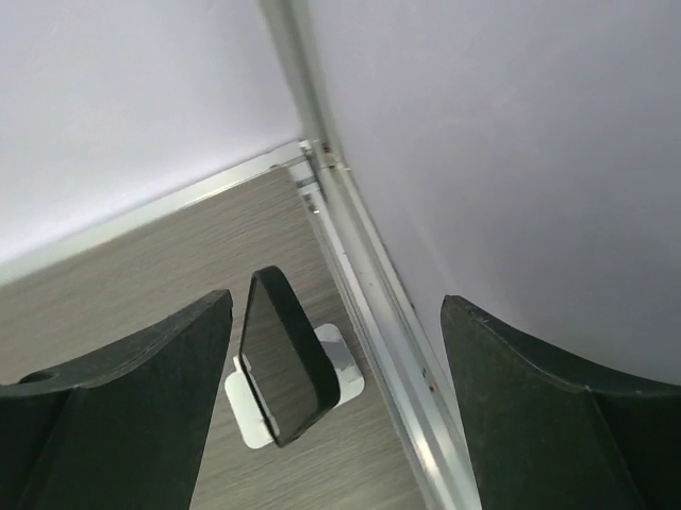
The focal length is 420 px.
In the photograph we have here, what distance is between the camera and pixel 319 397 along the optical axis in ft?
0.592

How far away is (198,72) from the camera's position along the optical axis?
0.349 meters

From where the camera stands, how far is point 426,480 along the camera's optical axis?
0.318m

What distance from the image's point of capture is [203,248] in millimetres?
416

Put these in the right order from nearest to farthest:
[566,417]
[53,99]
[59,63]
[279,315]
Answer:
1. [566,417]
2. [279,315]
3. [59,63]
4. [53,99]

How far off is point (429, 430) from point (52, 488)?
31.5cm

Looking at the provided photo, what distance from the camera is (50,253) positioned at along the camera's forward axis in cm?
44.2

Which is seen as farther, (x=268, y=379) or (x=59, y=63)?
(x=59, y=63)

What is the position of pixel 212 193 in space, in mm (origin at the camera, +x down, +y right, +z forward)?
(-65, -138, 443)

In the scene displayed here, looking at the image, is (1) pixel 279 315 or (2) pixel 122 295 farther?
(2) pixel 122 295

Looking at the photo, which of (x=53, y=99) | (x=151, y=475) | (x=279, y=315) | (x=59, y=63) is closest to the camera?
(x=151, y=475)

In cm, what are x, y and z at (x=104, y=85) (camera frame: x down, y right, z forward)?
(-13.4, -18.8, 32.7)

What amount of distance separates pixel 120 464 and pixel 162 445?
18mm

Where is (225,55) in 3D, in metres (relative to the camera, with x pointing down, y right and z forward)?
(-0.166, -0.098, 0.345)

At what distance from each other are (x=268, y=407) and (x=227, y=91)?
27.6 centimetres

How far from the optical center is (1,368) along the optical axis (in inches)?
15.71

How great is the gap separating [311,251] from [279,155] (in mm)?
125

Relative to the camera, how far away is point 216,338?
0.438 ft

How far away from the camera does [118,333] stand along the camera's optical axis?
0.395m

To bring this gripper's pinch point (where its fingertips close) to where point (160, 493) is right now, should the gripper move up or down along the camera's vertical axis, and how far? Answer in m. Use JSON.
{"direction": "down", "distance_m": 0.036}

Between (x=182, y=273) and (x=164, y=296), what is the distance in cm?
2.8

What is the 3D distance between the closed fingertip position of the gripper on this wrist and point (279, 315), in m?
0.051

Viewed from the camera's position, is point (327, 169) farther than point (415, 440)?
Yes

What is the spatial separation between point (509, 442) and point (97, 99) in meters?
0.378

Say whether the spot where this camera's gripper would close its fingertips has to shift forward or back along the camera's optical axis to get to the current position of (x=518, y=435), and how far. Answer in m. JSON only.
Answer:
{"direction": "back", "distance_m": 0.064}

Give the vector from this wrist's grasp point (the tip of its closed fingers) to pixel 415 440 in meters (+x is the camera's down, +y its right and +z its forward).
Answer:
(0.130, 0.061, 0.180)

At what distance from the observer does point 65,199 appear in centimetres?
41.5
